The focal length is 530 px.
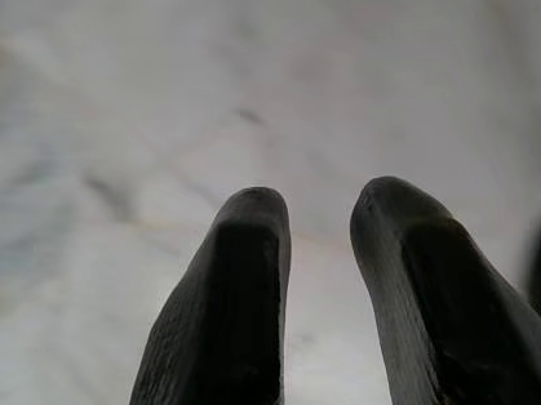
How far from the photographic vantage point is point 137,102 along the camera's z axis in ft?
2.657

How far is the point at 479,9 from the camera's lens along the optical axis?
0.772 m

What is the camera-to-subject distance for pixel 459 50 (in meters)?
0.768

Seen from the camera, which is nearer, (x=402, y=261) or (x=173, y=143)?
(x=402, y=261)

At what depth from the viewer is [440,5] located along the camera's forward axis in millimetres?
770

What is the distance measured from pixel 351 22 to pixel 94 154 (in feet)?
1.457

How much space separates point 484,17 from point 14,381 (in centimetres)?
93.4

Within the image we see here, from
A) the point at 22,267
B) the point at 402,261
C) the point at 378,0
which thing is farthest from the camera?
the point at 22,267

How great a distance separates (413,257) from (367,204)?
0.078ft

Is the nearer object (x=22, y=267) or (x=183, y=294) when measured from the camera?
(x=183, y=294)

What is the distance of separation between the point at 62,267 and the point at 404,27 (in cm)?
64.5

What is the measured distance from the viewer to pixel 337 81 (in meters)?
0.771

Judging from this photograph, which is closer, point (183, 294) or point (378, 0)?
point (183, 294)

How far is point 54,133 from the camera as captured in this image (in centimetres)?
84.4

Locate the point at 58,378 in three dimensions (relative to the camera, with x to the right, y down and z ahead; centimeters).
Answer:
(-33.0, 27.4, 85.0)

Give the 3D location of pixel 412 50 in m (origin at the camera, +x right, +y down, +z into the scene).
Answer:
(0.212, -0.226, 0.768)

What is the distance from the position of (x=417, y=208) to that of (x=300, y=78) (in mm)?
720

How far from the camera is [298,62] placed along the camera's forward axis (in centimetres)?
77.5

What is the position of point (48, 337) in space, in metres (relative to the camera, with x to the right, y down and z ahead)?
(-0.350, 0.212, 0.855)

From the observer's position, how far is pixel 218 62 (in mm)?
786

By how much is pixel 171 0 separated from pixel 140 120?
19.1 centimetres

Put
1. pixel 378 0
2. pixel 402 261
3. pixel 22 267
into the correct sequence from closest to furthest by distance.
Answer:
pixel 402 261
pixel 378 0
pixel 22 267

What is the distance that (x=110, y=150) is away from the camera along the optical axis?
0.821m
